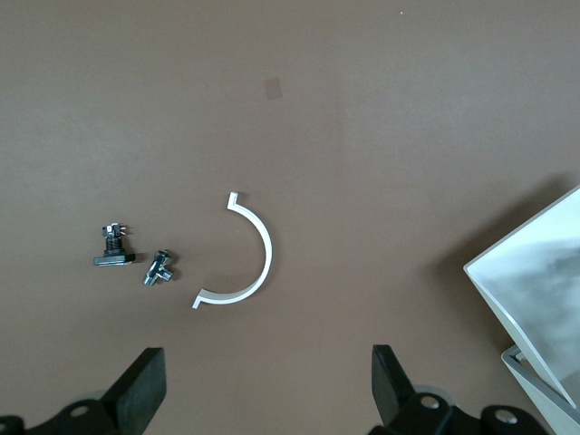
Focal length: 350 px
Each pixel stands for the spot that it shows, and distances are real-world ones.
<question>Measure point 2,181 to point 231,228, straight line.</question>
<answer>37.1 cm</answer>
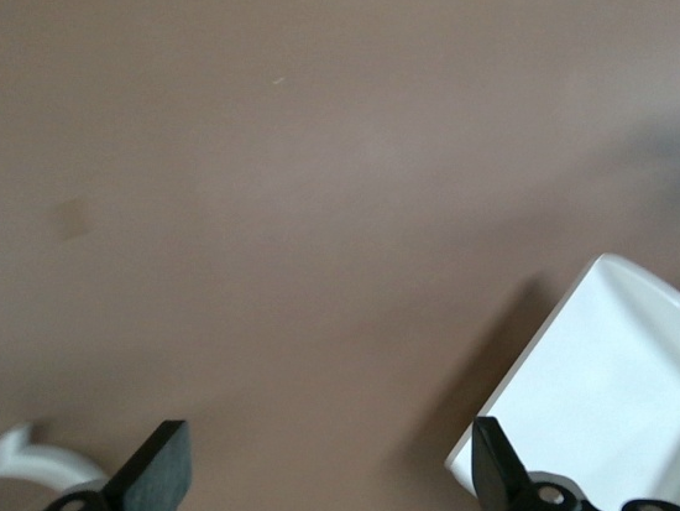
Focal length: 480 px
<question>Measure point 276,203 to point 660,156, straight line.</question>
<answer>50.9 cm</answer>
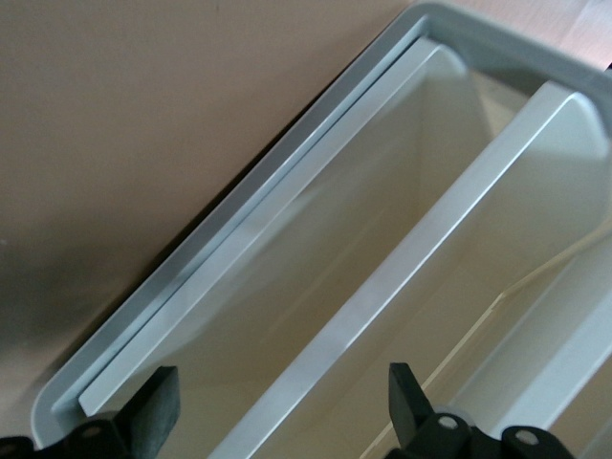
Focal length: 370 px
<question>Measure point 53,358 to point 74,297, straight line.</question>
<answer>4.1 cm</answer>
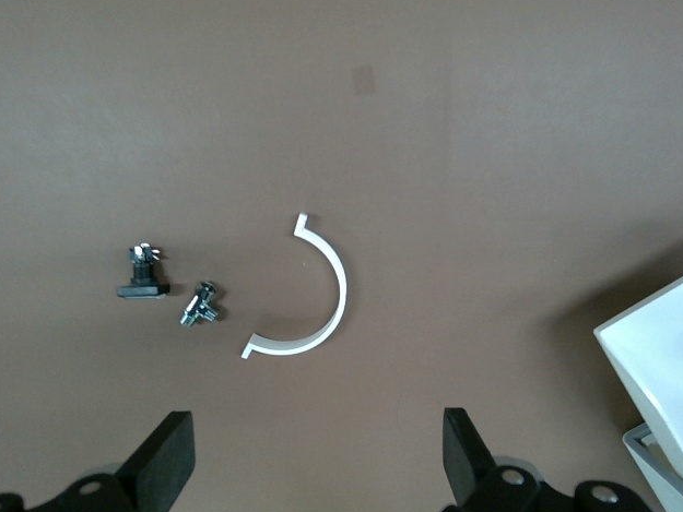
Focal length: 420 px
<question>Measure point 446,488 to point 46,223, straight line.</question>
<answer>62.8 cm</answer>
